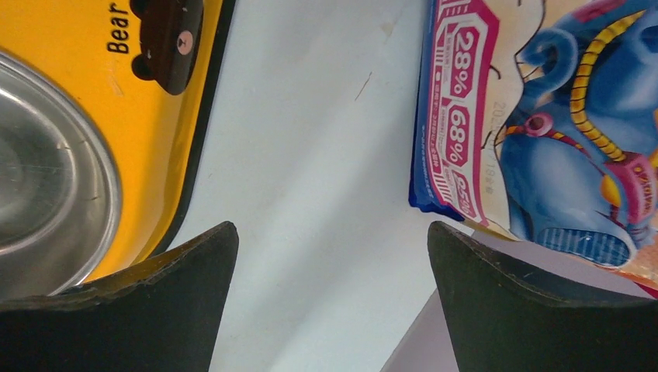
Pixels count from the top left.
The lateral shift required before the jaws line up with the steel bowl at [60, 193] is 15.0 cm to the left.
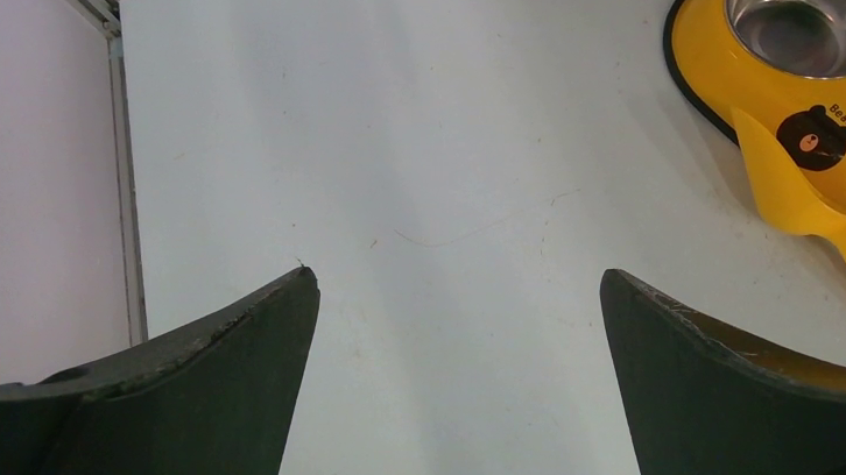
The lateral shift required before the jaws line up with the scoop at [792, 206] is 25.1 cm to the right.
